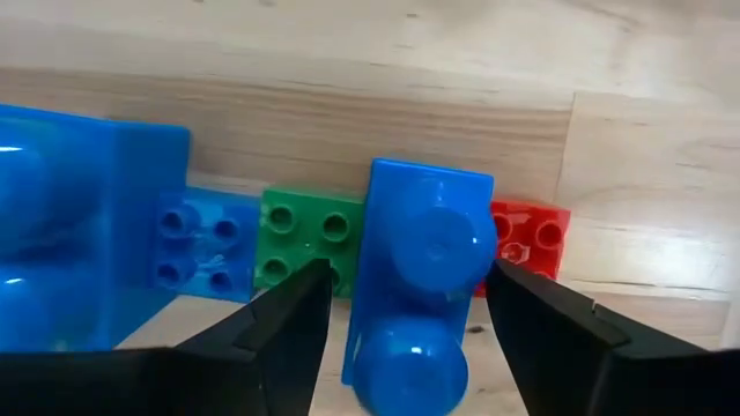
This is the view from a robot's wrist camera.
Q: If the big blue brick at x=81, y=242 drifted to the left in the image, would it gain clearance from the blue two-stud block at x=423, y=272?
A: Yes
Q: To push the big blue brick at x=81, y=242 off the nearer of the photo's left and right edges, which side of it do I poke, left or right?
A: Right
